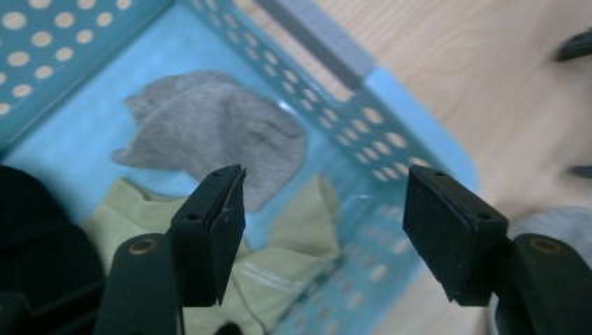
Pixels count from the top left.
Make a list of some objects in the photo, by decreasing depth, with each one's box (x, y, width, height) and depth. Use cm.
1. gray cloth: [489, 207, 103, 128]; 18.9 cm
2. blue plastic basket: [0, 0, 476, 335]; 17.6 cm
3. beige cloth: [82, 176, 257, 159]; 16.4 cm
4. gray cloth: [112, 71, 195, 141]; 16.2 cm
5. black cloth: [0, 166, 103, 144]; 15.5 cm

